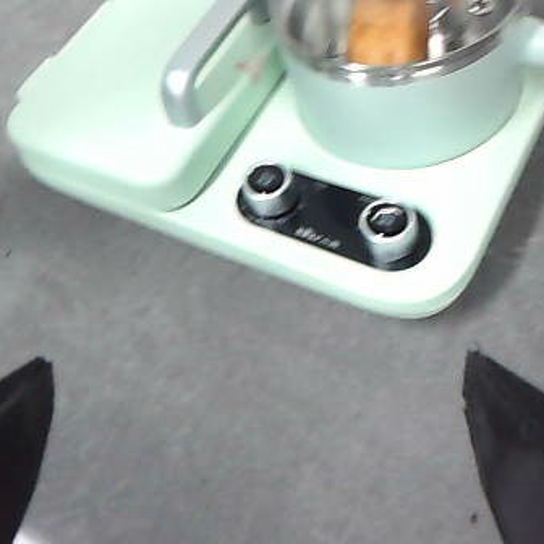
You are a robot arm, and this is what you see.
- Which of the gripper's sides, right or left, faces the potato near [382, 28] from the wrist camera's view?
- right
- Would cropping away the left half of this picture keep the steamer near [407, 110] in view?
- yes
